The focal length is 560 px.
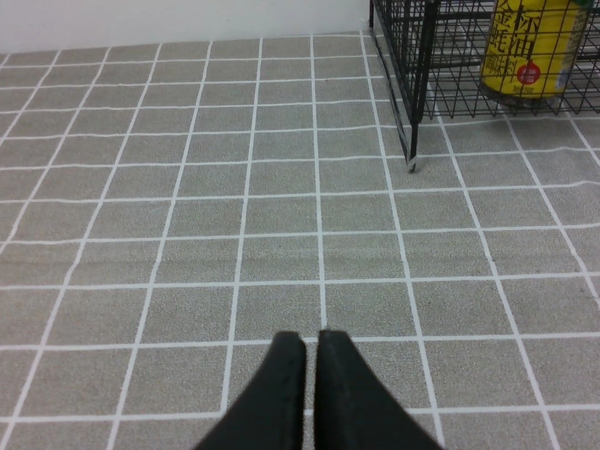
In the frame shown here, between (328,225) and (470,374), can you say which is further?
(328,225)

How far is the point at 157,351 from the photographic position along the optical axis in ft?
0.93

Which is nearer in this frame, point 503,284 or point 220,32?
point 503,284

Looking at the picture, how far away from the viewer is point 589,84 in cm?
46.5

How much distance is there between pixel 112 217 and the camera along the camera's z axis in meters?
0.36

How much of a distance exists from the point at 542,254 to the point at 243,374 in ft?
0.61

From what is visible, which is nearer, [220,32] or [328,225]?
[328,225]

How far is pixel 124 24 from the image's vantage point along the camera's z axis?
1.753ft

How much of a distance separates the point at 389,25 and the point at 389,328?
0.30 metres

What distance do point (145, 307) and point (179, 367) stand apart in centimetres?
4.6

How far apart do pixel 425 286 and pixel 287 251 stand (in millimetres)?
82

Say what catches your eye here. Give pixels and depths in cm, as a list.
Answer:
- short bottle (530, 53): 38.8 cm

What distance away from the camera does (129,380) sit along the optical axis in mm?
272

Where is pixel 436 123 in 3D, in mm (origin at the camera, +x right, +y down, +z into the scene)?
(105, -78, 434)

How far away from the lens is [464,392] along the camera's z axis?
0.26 meters

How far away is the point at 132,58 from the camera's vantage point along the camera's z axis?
1.729ft

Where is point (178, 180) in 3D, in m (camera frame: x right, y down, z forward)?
(-0.084, -0.031, 0.390)

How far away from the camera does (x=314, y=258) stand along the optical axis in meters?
0.33
